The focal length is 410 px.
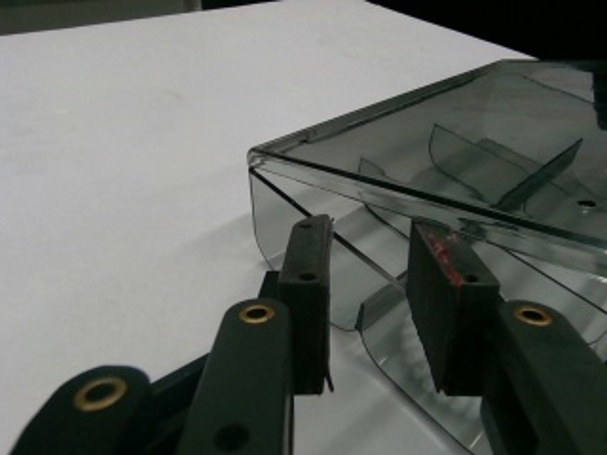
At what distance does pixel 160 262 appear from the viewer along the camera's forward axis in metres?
0.174

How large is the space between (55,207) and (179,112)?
0.104 m

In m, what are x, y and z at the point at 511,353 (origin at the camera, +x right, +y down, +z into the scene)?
(0.033, 0.020, 0.064)

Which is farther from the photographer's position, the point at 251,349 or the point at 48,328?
the point at 48,328

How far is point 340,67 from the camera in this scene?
346 millimetres

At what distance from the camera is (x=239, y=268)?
17.4 centimetres

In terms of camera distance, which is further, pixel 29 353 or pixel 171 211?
pixel 171 211

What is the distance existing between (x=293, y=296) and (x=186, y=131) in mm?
203

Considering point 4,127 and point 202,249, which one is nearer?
point 202,249

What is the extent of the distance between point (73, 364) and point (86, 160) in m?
0.125

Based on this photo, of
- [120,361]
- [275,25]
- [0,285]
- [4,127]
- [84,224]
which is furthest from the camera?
[275,25]

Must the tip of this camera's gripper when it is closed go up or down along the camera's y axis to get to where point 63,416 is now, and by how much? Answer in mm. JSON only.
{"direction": "down", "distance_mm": 16}

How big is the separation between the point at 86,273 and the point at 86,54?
24.3 centimetres

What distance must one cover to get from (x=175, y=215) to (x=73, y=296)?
0.182 feet

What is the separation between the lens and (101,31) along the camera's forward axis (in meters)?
0.376

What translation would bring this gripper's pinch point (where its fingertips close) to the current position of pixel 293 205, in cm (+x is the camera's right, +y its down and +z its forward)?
(-2.0, -1.5, 2.0)

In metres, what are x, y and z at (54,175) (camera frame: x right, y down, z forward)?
(-0.125, -0.026, 0.215)

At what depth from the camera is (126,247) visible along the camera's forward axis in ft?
0.590

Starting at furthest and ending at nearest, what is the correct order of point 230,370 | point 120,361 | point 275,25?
1. point 275,25
2. point 120,361
3. point 230,370

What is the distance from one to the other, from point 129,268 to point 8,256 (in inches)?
1.93

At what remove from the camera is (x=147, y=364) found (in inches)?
5.52

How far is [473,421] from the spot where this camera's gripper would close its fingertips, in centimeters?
6.7

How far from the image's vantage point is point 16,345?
144 millimetres

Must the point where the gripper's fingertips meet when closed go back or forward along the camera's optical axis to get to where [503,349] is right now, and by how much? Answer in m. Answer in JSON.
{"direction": "back", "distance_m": 0.046}

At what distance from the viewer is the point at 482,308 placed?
0.239ft

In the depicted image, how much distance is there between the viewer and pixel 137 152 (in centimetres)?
23.4

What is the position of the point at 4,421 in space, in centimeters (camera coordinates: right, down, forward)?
(-8.7, 5.7, 12.6)
